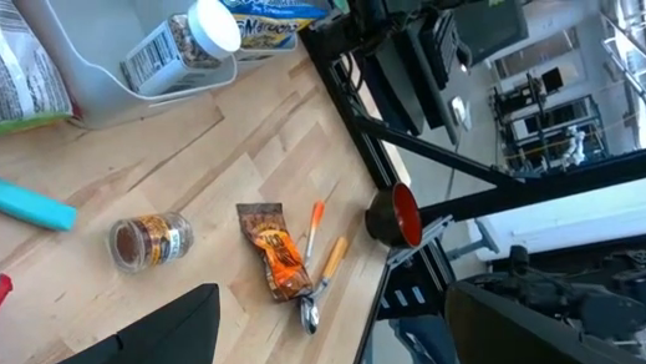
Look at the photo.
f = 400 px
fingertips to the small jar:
0.227 metres.
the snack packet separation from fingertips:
0.350 metres.
